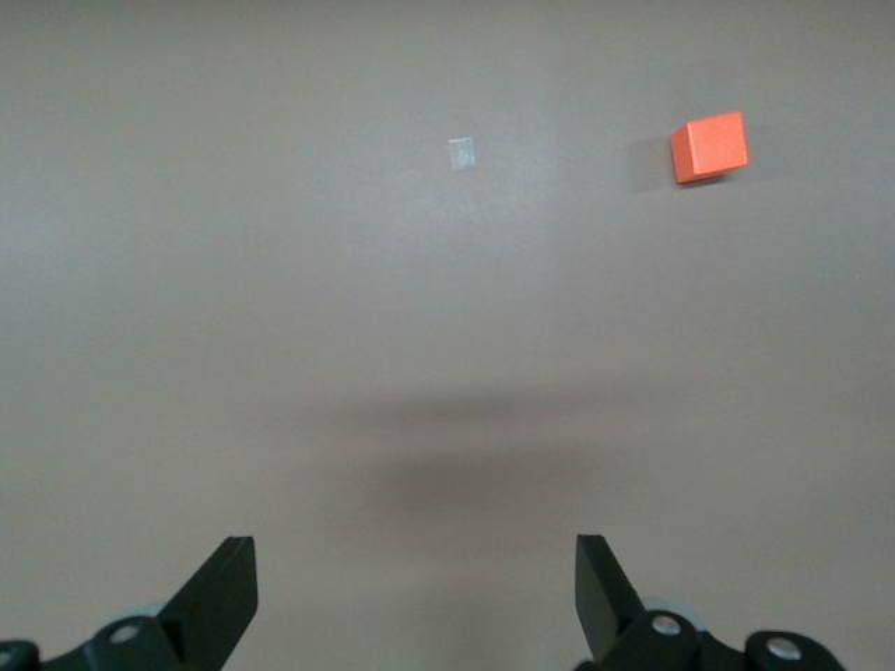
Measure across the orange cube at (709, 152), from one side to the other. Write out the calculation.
True size ≈ 5.5 cm
Opposite edges: (702, 118), (715, 176)
Size in the image = √((715 - 702)² + (176 - 118)²) = 59 px
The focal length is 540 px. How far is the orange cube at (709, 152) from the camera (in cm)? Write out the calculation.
Depth = focal length · true size / size in the image = 540 · 5.5 / 59 = 50.3 cm
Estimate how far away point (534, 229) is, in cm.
56.2
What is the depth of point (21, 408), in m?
0.614
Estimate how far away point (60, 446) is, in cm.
61.8
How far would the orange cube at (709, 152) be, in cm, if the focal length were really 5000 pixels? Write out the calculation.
Depth = focal length · true size / size in the image = 5000 · 5.5 / 59 = 466.1 cm
